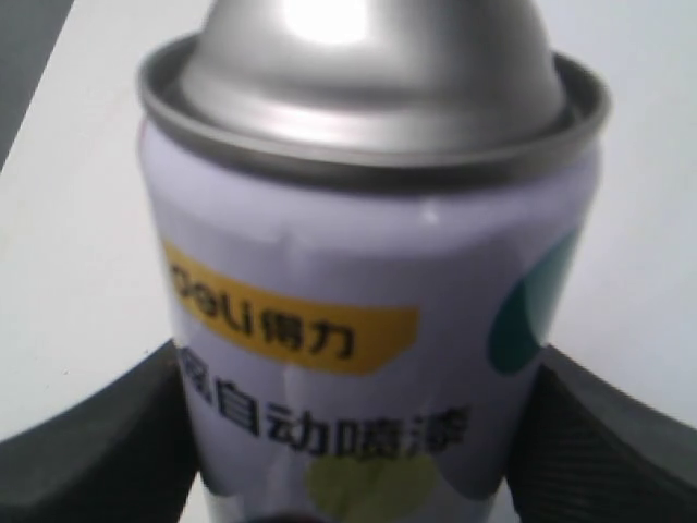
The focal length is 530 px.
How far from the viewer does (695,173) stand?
0.164 m

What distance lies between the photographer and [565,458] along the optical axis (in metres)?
0.086

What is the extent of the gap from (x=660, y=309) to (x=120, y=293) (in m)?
0.267

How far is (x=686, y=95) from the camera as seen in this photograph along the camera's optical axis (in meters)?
0.168

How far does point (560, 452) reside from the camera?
87mm

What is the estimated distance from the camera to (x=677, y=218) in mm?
164

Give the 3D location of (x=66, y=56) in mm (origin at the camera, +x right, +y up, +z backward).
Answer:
(-195, 126, -378)

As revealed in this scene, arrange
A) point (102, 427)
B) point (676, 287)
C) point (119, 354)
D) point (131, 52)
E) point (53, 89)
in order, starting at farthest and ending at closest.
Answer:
point (53, 89) > point (131, 52) > point (119, 354) > point (676, 287) > point (102, 427)

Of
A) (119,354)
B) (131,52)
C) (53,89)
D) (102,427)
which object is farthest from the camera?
(53,89)

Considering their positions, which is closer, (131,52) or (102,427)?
(102,427)

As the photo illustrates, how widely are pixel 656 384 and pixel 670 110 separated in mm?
84

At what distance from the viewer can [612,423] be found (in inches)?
3.08

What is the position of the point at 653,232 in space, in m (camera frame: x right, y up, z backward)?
(0.095, 0.002, -0.167)

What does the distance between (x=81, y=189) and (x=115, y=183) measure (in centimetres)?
3.4

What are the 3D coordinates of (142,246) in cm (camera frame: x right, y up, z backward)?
(-11.6, -0.5, -30.5)

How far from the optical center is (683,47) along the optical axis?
171 mm

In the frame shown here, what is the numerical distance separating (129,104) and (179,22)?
0.059 meters

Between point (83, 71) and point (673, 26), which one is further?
point (83, 71)

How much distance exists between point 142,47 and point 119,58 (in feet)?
0.073

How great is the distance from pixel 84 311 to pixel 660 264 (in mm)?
301

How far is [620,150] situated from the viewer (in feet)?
0.576

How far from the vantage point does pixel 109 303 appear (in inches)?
12.30
